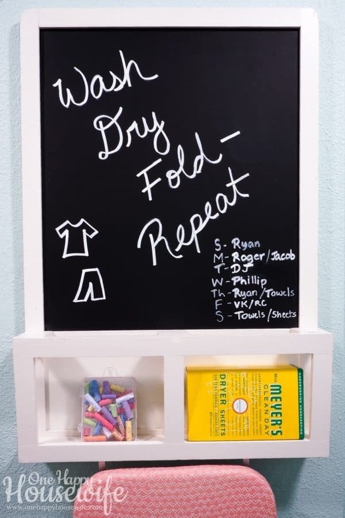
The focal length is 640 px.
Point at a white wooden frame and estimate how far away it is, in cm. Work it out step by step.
Position in the image: (165, 19)
Edges: (23, 137), (317, 111)
Span in the image = sqrt((317 - 23)^2 + (137 - 111)^2) = 295 px
Physical span ≈ 47.2 cm
Distance = focal length * physical span / span in the image = 640 * 47.2 / 295 = 102.4 cm
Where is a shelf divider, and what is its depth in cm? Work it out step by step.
Position in the image: (174, 399)
Edges: (173, 357), (174, 442)
Span in the image = sqrt((174 - 173)^2 + (442 - 357)^2) = 85 px
Physical span ≈ 13.2 cm
Distance = focal length * physical span / span in the image = 640 * 13.2 / 85 = 99.4 cm
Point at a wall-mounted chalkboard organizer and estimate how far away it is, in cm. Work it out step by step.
Position in the image: (168, 218)
Edges: (151, 460), (182, 11)
Span in the image = sqrt((182 - 151)^2 + (460 - 11)^2) = 450 px
Physical span ≈ 72.2 cm
Distance = focal length * physical span / span in the image = 640 * 72.2 / 450 = 102.7 cm
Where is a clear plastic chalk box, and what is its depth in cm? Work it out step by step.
Position in the image: (108, 409)
Edges: (105, 441), (112, 377)
Span in the image = sqrt((112 - 105)^2 + (441 - 377)^2) = 64 px
Physical span ≈ 10.0 cm
Distance = focal length * physical span / span in the image = 640 * 10.0 / 64 = 100.0 cm
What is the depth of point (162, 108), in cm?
103.2
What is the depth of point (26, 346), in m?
0.993
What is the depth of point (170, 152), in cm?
103.6
